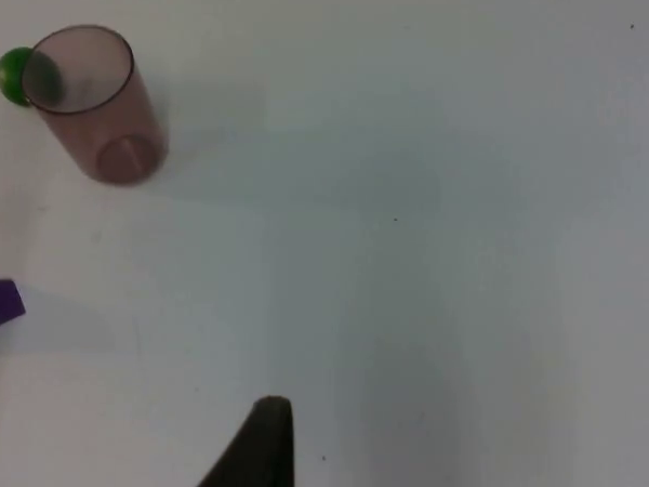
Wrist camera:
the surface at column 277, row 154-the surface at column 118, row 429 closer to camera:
surface at column 118, row 429
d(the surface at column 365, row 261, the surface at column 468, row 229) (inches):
3.0
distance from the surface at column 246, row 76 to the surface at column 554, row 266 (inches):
10.8
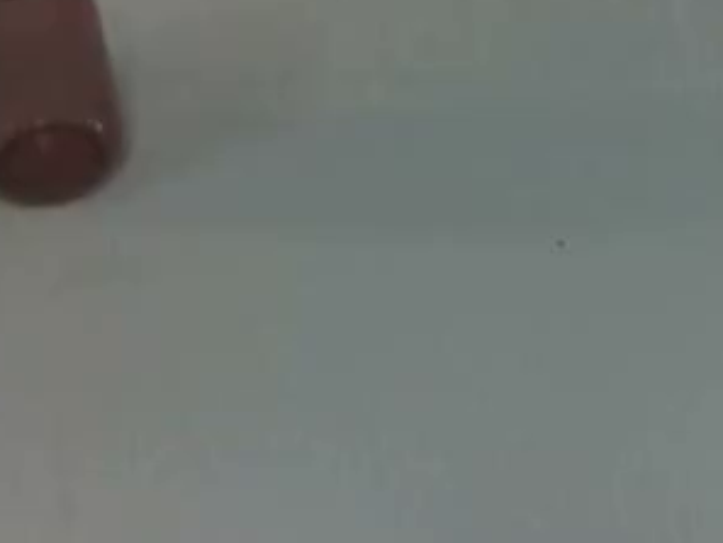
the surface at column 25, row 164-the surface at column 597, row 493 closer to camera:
surface at column 597, row 493
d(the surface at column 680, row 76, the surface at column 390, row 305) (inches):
6.7
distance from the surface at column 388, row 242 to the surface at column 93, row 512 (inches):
5.9
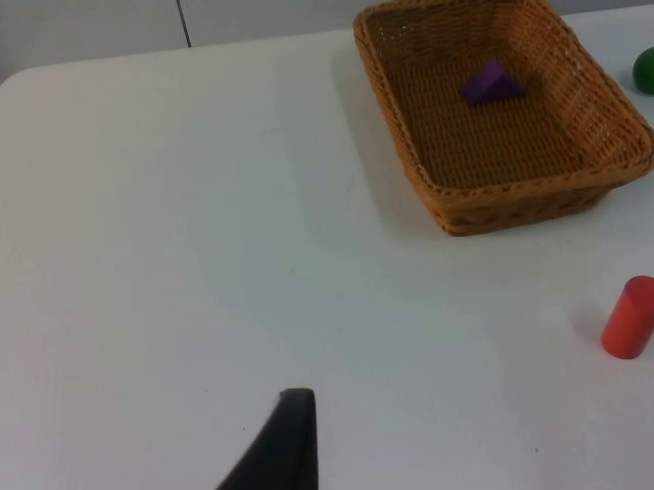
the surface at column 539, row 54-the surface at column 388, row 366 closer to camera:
surface at column 388, row 366
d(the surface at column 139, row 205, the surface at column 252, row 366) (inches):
8.2
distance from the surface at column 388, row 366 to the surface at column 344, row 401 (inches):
1.6
